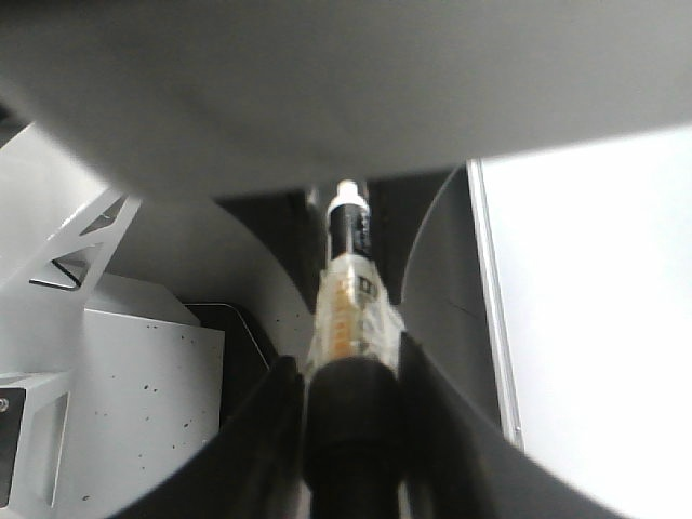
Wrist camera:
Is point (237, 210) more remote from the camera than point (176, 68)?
Yes.
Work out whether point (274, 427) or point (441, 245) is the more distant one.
Point (441, 245).
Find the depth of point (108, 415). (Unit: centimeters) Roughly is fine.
60 centimeters.
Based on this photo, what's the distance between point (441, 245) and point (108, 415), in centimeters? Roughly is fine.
81 centimeters.
